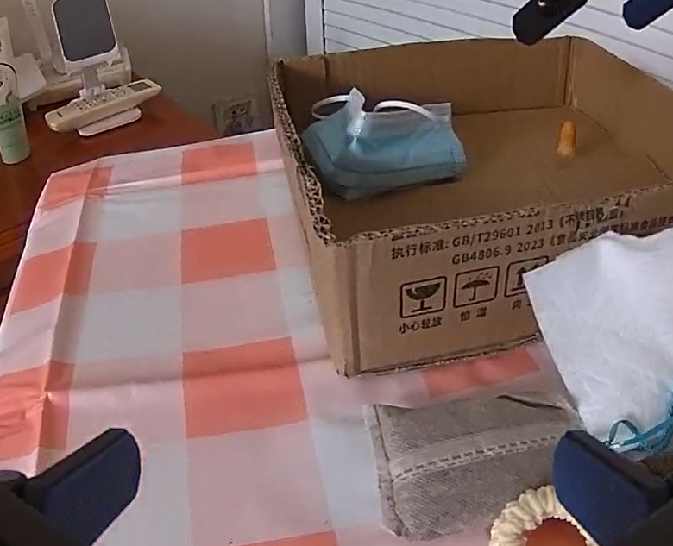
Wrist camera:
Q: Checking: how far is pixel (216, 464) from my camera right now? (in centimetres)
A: 26.0 cm, roughly.
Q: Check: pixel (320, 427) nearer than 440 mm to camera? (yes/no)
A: yes
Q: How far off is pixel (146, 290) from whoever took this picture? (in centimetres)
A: Approximately 35.3 cm.
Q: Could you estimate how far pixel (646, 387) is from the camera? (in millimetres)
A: Pixel (646, 387) sits about 258 mm away.
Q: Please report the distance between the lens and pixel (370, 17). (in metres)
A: That's 0.911 m.
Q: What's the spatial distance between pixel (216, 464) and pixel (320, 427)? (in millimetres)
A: approx 48 mm
